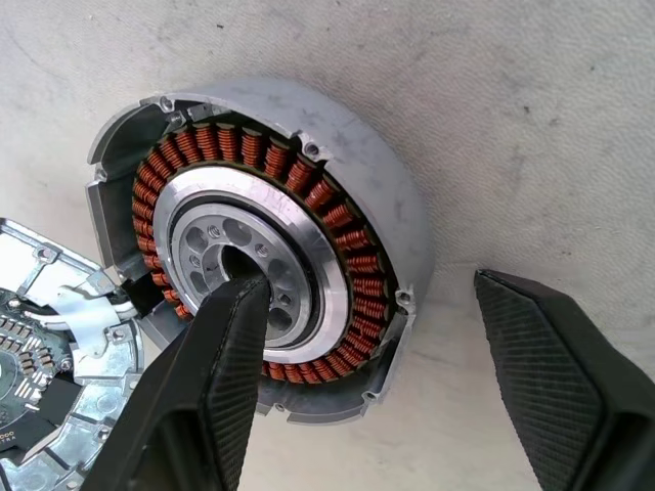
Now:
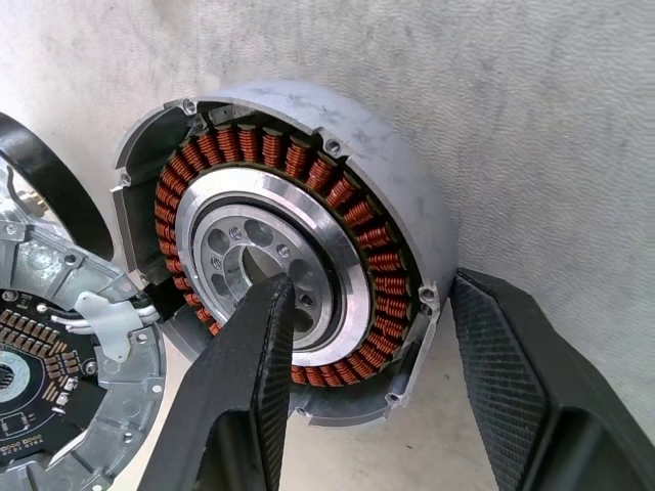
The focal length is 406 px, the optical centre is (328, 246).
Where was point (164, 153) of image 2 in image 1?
moved
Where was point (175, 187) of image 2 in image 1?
moved
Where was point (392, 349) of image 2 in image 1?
on the gripper
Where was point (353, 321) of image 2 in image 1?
moved
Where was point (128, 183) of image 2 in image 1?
moved
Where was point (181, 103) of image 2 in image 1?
moved
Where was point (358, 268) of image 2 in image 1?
moved
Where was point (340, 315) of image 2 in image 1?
moved
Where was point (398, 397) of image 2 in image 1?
moved
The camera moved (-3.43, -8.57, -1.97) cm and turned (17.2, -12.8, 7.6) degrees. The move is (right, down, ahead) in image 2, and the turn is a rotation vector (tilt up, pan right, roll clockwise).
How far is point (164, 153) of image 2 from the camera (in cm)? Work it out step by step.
Match in image 1: it moved, so can't triangulate
Estimated depth: about 11.6 cm
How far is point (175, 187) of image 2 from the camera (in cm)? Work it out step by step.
Match in image 1: it moved, so can't triangulate
Estimated depth: about 11.3 cm
